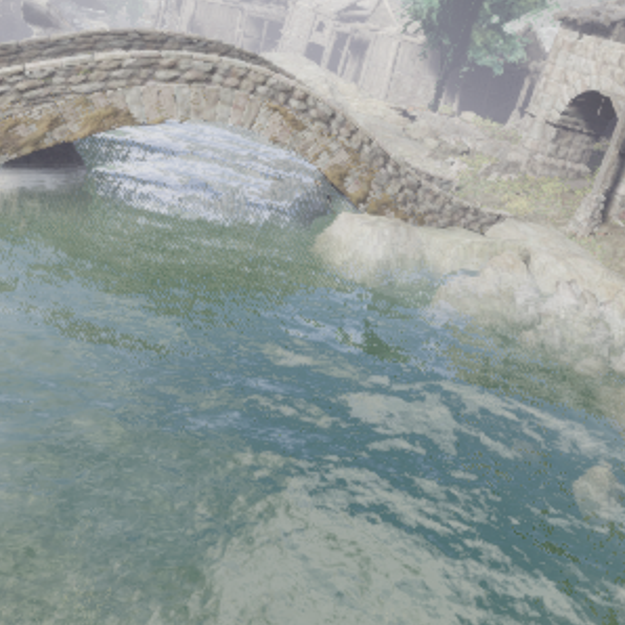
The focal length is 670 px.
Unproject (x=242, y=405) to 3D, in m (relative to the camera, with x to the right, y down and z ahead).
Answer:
(-1.13, 1.57, 12.94)

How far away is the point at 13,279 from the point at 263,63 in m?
10.3

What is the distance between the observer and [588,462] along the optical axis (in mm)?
11235

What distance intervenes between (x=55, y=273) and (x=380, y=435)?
7.98 m

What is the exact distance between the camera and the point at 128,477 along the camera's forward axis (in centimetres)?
1086

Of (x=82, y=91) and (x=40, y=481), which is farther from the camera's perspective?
(x=82, y=91)

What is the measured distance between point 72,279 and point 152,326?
2.28 m

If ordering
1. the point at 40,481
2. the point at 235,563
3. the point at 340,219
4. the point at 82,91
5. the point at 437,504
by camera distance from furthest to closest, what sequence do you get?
the point at 340,219 > the point at 82,91 > the point at 437,504 > the point at 40,481 > the point at 235,563

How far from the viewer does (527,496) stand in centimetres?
1138

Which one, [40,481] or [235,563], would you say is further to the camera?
[40,481]

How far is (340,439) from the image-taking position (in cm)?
1245

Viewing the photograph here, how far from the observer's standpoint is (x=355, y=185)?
19915 millimetres

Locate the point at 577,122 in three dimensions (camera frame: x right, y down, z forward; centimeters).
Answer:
(1126, -804, 2626)

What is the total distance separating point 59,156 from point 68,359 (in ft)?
24.0

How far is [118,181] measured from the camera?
896 inches

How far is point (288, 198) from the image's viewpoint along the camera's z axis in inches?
956

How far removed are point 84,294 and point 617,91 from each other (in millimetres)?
19454

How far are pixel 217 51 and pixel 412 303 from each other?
32.4ft

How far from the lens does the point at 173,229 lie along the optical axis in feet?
65.0

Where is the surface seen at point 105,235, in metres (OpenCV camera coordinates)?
(-5.09, -2.10, 18.34)

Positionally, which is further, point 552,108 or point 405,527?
point 552,108

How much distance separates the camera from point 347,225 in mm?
19650

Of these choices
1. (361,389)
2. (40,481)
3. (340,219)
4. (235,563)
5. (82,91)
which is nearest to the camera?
(235,563)
